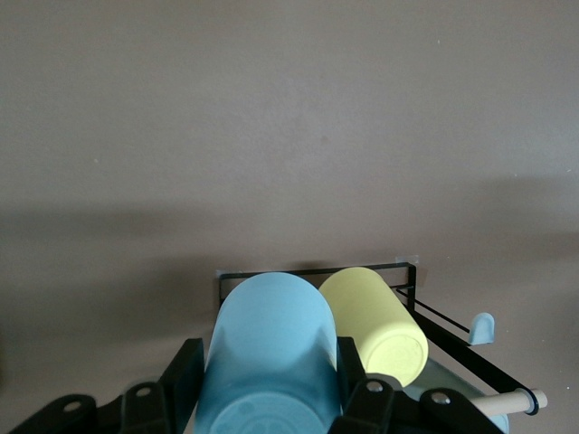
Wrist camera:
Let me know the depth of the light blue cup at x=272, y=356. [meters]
approx. 0.134 m
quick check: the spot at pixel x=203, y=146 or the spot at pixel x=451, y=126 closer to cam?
the spot at pixel x=203, y=146
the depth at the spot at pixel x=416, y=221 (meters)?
approx. 0.422 m
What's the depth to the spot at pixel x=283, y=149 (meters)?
approx. 0.368 m
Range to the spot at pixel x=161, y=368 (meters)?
approx. 0.370 m
